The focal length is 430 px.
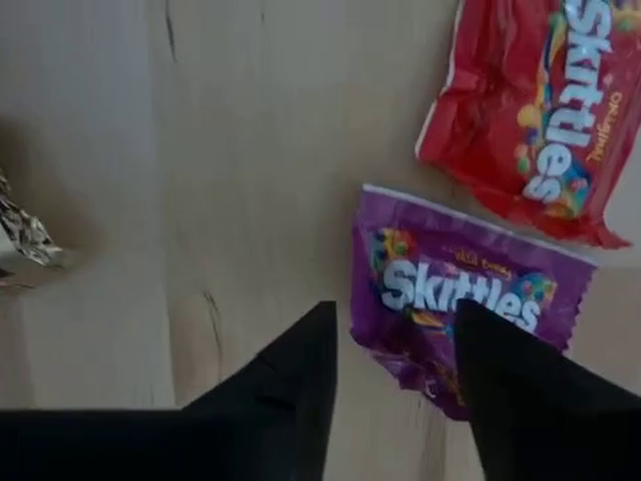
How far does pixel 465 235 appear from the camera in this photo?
0.118 meters

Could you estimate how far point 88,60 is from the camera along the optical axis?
0.114 metres

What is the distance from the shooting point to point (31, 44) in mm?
113

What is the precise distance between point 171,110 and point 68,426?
0.322 ft

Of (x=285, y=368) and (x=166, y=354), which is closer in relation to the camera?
(x=285, y=368)

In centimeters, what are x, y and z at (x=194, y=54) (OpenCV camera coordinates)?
(-3.3, -4.9, 11.6)

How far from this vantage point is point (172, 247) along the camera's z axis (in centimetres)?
12.8

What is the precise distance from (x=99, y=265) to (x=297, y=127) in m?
0.069

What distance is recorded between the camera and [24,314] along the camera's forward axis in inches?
5.11

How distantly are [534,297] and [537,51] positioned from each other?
0.067 metres

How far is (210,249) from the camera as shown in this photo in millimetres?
129

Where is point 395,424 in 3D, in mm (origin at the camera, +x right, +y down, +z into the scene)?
(26, 64, 150)

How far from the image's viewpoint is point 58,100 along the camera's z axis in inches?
4.58

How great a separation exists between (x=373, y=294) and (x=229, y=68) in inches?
2.81

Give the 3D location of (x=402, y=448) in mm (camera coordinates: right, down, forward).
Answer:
(29, 74, 153)

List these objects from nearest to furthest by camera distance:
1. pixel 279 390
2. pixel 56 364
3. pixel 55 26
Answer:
1. pixel 279 390
2. pixel 55 26
3. pixel 56 364

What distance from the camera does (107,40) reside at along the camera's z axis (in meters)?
0.114

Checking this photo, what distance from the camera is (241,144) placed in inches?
4.83

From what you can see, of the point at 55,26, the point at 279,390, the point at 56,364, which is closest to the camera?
the point at 279,390

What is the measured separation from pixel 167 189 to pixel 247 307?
4.2 centimetres

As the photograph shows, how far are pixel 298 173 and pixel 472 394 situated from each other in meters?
0.074

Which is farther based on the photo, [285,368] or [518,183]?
[518,183]

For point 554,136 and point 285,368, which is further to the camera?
point 554,136
